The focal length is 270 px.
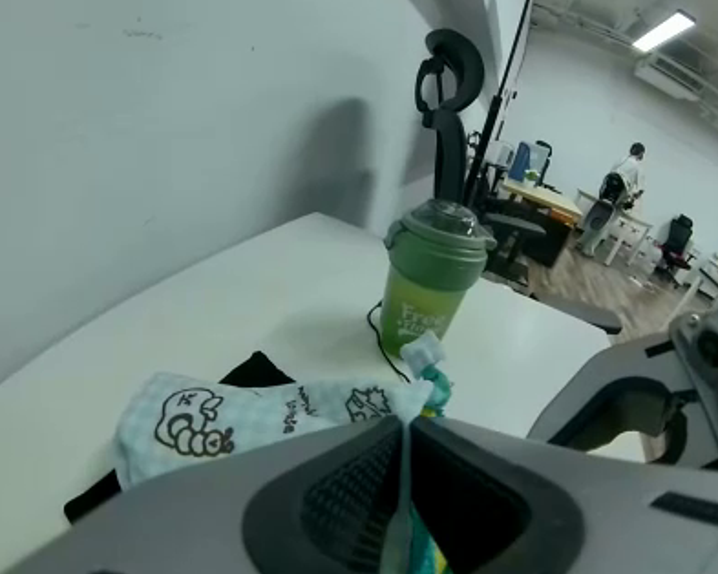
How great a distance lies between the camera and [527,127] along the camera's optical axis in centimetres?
347.6

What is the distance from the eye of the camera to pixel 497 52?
1.160 m

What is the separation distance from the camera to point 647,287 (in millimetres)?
2616

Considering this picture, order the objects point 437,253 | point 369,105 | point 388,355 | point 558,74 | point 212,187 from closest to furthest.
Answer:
point 437,253 < point 388,355 < point 212,187 < point 369,105 < point 558,74

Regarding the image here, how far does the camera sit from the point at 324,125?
590 mm

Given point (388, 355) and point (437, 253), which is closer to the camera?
point (437, 253)

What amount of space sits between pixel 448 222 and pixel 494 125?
0.983 meters

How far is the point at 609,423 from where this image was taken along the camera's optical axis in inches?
4.24

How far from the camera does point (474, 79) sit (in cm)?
39.9

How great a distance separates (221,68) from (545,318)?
620mm

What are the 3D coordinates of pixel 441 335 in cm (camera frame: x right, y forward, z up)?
(8.0, 26.2, -4.8)

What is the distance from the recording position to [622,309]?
1.966 meters

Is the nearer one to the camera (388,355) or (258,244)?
(388,355)

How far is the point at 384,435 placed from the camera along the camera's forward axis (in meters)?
0.090

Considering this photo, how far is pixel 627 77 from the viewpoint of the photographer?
2.391m

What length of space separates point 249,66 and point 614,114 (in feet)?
17.335

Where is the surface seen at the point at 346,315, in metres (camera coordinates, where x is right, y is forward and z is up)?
(-0.015, 0.326, -0.033)

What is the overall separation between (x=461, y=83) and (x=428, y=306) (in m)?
0.475

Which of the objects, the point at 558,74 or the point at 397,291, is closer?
the point at 397,291

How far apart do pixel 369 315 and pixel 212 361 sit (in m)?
0.177

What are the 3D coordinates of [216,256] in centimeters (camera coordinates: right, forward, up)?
(-20.7, 38.8, 4.2)

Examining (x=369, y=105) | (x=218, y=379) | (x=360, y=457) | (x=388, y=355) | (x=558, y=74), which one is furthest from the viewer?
(x=558, y=74)

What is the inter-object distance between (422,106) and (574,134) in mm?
4577
